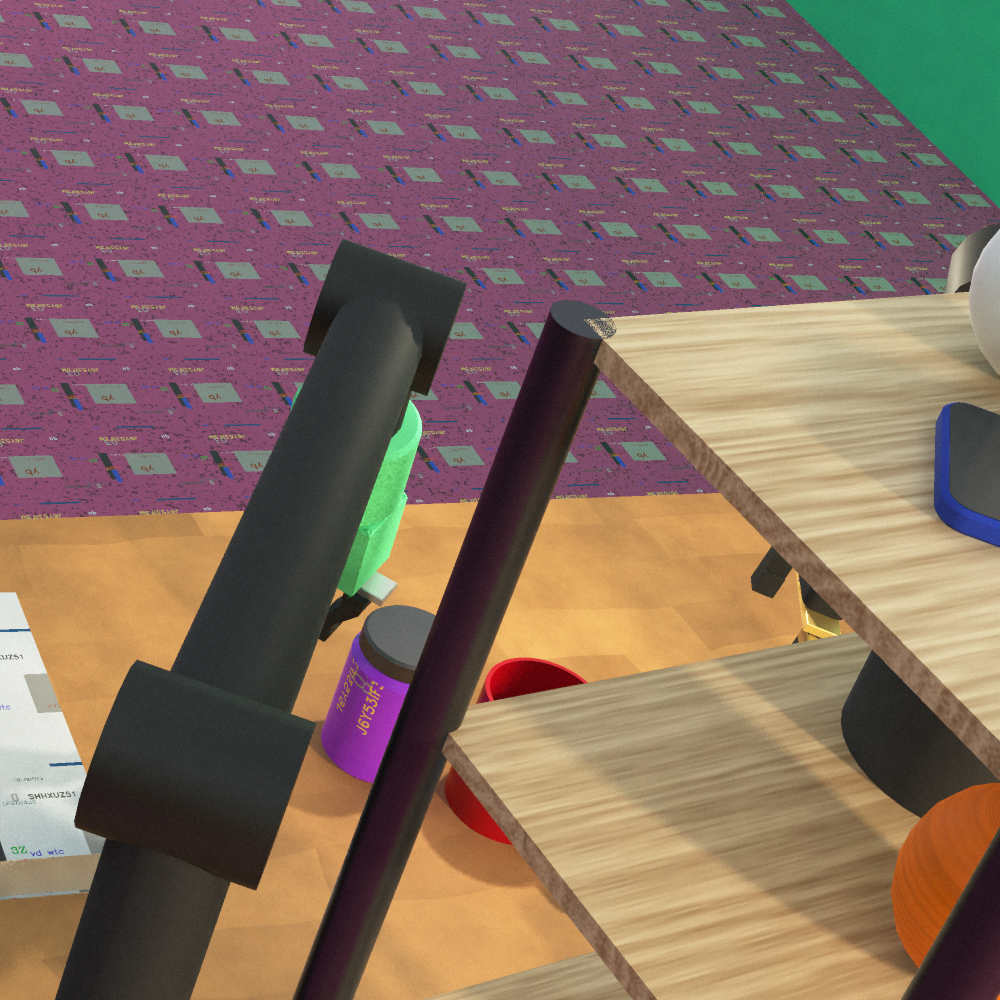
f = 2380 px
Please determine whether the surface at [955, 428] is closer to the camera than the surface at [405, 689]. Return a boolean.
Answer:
true
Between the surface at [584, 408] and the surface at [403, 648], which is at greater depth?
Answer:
the surface at [403, 648]
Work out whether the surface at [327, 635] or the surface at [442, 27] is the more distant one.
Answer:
the surface at [442, 27]
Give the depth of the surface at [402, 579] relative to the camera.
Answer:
around 174cm
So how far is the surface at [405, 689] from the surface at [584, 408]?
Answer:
around 78cm
